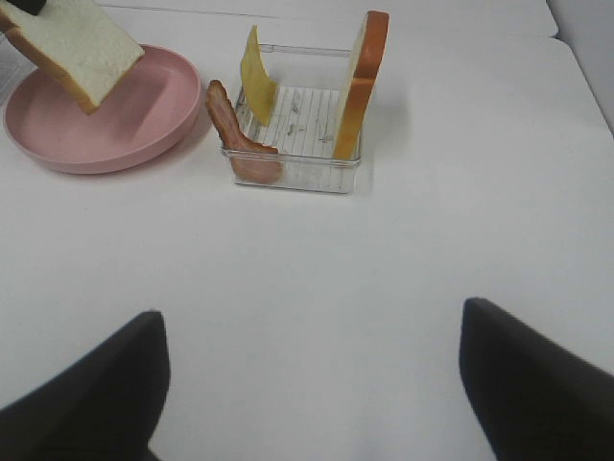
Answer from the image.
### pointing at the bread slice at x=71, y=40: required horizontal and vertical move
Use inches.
Left by 8.4 inches; up by 2.4 inches

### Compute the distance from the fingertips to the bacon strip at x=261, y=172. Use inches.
13.9 inches

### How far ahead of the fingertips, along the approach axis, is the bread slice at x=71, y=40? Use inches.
15.3 inches

